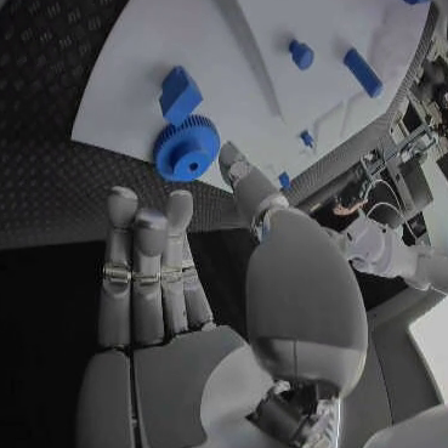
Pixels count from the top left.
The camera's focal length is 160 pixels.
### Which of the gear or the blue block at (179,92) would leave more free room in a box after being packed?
The blue block

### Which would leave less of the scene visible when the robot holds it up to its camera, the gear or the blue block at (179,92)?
The gear

